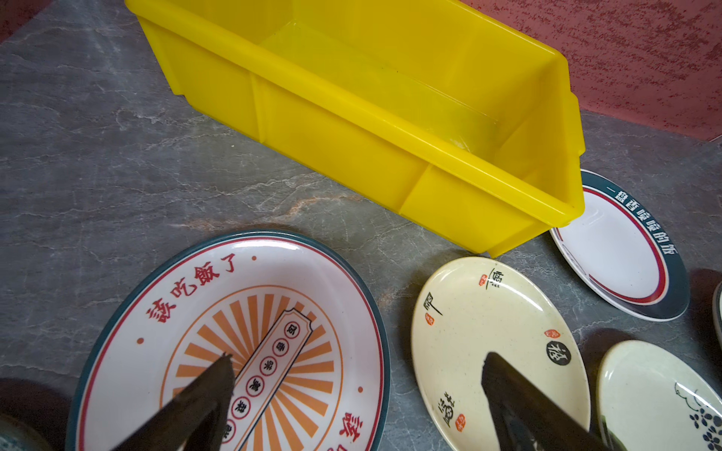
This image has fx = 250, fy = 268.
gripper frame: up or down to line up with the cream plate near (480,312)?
down
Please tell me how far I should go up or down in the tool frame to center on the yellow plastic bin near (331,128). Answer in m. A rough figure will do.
up: 0.06 m
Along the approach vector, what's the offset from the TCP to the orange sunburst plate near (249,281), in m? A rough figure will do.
0.09 m
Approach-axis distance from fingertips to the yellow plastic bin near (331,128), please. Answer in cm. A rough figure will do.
15 cm
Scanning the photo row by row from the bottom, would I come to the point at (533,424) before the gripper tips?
yes
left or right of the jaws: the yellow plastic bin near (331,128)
left
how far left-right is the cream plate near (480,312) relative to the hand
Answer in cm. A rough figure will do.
right: 11 cm
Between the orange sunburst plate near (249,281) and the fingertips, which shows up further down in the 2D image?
the fingertips
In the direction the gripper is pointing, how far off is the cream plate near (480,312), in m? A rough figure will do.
0.11 m
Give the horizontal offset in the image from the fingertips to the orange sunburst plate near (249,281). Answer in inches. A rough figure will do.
left: 3 in
